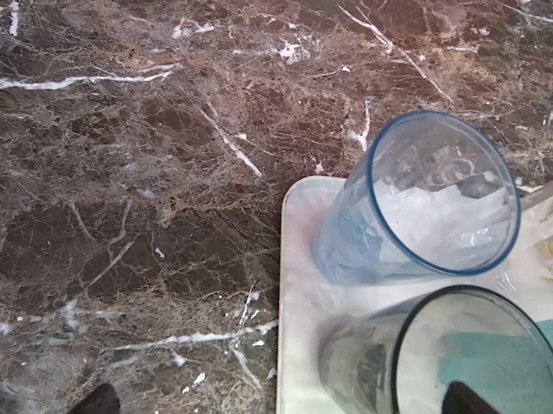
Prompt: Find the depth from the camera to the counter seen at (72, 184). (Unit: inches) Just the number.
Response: 10.9

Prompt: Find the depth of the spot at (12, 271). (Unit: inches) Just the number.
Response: 9.8

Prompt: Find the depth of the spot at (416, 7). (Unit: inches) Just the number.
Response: 16.4

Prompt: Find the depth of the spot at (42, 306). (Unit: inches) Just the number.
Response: 9.6

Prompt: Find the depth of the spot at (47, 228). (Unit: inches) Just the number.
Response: 10.3

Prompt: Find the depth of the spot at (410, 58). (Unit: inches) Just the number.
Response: 15.2

